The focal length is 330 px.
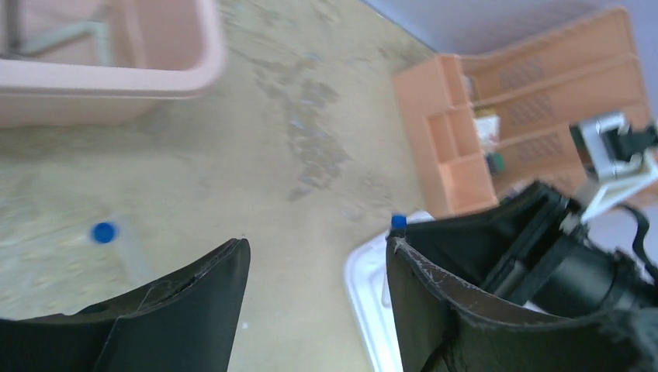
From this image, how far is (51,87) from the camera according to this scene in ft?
0.474

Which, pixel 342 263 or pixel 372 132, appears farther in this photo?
pixel 372 132

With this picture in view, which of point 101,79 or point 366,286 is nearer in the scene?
point 101,79

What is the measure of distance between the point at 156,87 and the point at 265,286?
23.9 cm

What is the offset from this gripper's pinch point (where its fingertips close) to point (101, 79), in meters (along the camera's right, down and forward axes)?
(-0.103, -0.077, 0.008)

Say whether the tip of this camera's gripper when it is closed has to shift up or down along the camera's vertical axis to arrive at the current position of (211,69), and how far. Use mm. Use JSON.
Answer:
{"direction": "up", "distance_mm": 94}

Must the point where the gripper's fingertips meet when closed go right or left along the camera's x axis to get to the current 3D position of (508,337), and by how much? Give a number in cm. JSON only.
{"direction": "right", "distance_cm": 3.2}

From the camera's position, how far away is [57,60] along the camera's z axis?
25.8 centimetres

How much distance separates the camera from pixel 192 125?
0.324 meters

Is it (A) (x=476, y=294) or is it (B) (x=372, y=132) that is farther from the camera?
(B) (x=372, y=132)

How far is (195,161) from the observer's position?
1.055ft

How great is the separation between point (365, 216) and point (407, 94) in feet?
0.714

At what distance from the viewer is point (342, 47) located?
0.486m

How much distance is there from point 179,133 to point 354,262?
0.252 metres

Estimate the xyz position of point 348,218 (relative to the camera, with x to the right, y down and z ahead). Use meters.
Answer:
(0.020, 0.039, 0.444)

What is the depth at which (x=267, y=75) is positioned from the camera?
0.391 meters

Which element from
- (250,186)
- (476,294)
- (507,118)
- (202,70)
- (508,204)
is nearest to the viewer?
(476,294)

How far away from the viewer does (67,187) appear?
9.98 inches

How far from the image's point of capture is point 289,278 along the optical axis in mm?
372

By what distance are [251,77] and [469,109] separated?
34.4 cm

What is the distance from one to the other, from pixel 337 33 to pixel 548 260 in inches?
16.07

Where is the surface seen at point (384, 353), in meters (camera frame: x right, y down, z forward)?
(0.066, 0.215, 0.435)

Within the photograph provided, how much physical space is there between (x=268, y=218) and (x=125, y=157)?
0.485 ft

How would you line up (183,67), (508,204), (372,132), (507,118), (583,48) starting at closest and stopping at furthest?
(183,67) < (508,204) < (372,132) < (583,48) < (507,118)

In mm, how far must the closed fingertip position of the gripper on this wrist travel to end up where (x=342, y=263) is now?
286

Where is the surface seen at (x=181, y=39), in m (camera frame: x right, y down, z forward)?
(-0.098, -0.096, 0.211)

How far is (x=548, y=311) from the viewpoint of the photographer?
219 millimetres
